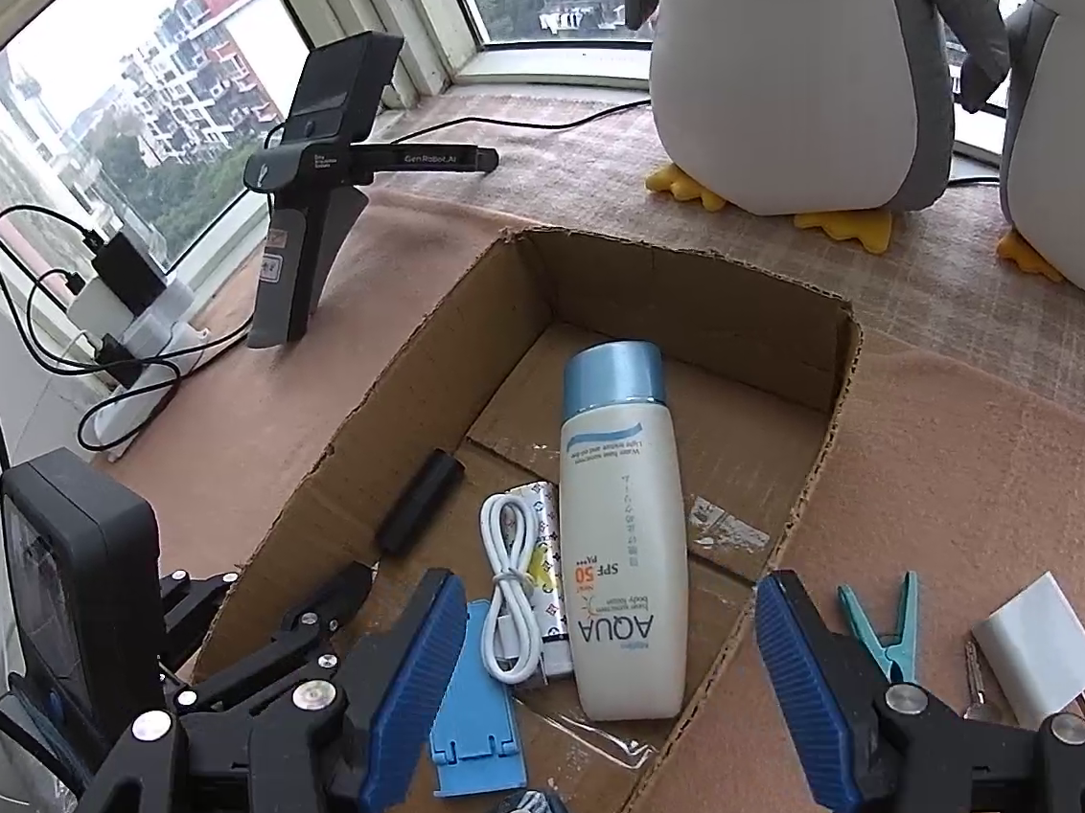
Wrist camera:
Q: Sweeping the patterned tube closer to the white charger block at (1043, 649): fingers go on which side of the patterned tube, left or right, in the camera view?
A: left
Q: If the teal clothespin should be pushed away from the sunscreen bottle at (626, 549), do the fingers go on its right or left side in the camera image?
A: left
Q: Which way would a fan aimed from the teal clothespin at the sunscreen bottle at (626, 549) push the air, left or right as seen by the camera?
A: left
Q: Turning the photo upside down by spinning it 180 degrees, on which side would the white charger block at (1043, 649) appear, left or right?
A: left
